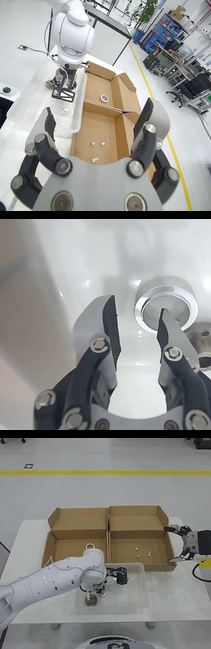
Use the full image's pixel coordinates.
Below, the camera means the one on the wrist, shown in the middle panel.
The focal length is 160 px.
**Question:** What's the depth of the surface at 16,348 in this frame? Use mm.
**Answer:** Depth: 111mm.

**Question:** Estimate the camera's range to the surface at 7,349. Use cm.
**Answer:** I'd say 10.5cm.

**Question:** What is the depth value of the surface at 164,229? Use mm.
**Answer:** 92mm or so.

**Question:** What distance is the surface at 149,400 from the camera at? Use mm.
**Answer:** 257mm.

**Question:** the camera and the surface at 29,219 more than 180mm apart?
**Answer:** No.

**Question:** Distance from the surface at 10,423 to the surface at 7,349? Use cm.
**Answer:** About 4.7cm apart.

